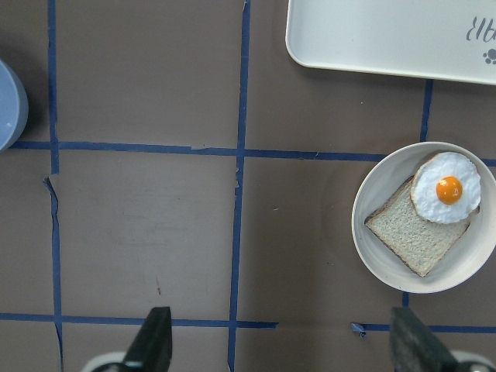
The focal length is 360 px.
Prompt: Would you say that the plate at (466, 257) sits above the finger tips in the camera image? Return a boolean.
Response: True.

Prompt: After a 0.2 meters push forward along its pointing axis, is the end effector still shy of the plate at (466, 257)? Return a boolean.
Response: True

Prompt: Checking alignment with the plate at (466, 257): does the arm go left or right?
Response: Right.

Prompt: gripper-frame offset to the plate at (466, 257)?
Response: 0.279 meters right, 0.075 meters down, 0.324 meters forward.

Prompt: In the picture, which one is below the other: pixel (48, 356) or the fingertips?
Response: Pixel (48, 356).

